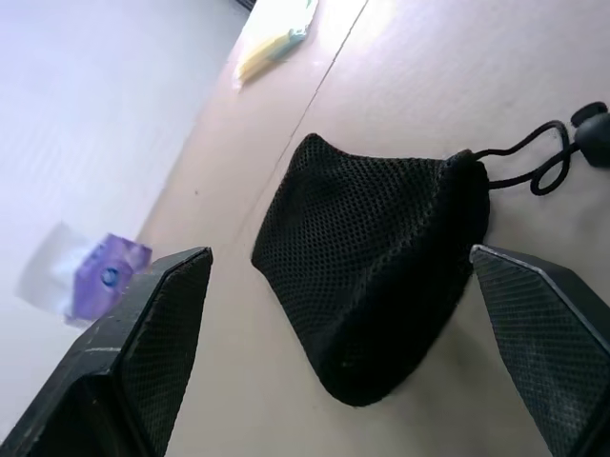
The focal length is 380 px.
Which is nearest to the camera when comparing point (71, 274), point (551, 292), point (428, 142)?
point (551, 292)

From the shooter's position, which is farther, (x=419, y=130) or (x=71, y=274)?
(x=71, y=274)

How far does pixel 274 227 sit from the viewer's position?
0.802ft

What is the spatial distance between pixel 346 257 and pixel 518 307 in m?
0.10

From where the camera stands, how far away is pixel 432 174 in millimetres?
143

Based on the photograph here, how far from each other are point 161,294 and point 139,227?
75.8cm

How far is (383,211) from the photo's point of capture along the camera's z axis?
0.16 meters

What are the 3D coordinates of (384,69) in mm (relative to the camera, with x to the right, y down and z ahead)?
(51, -104, 241)

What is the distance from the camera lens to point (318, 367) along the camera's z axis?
151mm

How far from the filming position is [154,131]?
28.87 inches

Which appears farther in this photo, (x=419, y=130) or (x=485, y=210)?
(x=419, y=130)

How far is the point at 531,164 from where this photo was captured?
130 millimetres

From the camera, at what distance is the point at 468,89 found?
6.81 inches

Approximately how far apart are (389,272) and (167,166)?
704 millimetres

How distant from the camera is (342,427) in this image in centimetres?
15.1

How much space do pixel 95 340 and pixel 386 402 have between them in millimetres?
112

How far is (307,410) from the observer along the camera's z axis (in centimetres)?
17.2

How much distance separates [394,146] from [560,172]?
0.303ft

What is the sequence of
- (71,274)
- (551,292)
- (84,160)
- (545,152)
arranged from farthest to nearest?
(84,160) → (71,274) → (545,152) → (551,292)

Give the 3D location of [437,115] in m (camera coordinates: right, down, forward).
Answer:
(0.064, -0.056, 0.183)

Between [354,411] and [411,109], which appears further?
[411,109]

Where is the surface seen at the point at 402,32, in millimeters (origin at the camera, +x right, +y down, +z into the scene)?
(63, -129, 242)

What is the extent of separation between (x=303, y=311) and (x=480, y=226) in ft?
0.29
